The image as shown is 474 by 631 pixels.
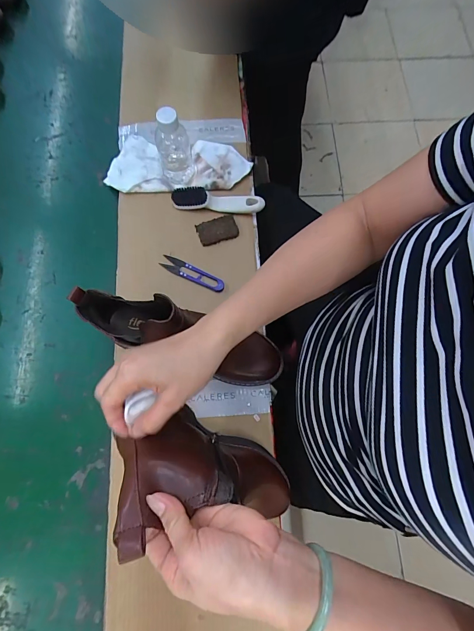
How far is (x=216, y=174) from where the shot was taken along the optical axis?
0.60 metres

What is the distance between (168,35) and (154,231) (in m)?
0.42

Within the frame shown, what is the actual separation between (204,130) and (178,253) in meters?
0.26

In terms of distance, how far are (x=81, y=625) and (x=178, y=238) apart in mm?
597

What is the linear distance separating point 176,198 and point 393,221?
38.0 cm

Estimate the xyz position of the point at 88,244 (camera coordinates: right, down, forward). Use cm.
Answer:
(-27.8, -13.4, 61.7)

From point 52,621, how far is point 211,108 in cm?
109.1

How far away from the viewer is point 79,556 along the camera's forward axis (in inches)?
19.08

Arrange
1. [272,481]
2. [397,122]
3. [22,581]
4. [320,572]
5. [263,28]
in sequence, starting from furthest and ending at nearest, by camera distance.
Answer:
1. [397,122]
2. [263,28]
3. [22,581]
4. [272,481]
5. [320,572]

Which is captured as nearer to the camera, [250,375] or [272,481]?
[272,481]

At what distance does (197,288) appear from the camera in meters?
0.57

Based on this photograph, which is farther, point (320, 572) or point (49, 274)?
point (49, 274)

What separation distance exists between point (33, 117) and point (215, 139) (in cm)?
41.2

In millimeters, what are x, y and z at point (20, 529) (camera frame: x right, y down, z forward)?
(-329, 325, 501)

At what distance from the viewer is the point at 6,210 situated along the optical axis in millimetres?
648

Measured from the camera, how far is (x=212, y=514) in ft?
0.88

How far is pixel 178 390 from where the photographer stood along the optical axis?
28.5 centimetres

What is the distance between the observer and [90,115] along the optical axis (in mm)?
706

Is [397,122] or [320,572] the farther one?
[397,122]

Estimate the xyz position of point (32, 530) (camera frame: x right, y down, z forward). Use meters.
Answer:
(-0.309, 0.326, 0.498)

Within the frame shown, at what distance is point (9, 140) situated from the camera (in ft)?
2.27

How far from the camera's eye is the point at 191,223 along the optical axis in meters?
0.59

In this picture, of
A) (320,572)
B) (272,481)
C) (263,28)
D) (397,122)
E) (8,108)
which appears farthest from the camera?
(397,122)
